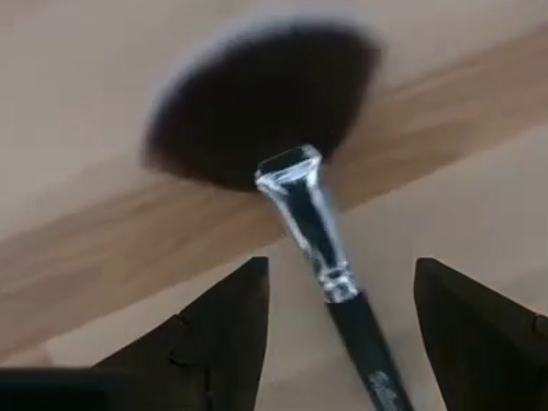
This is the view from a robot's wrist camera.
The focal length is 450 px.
As the crow flies, pixel column 176, row 72 to the fan brush at column 302, row 184 is 4.8 cm.
In terms of distance to the camera, between pixel column 169, row 338 and pixel column 287, row 126 the larger belongs to pixel column 287, row 126.
Straight-line distance, pixel column 500, row 165 to pixel column 217, row 94: 8.8 cm.
The depth of the fan brush at column 302, row 184 is 12.7 cm.
Pixel column 145, row 116 sits 13.2 cm from the camera.
